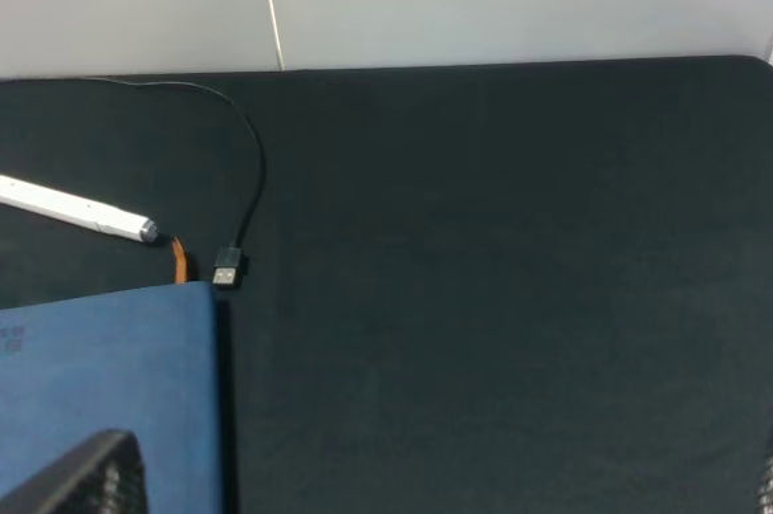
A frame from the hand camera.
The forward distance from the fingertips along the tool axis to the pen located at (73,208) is 380 mm.
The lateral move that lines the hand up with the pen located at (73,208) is 218 mm to the left.
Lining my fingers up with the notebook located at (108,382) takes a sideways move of 156 mm to the left.
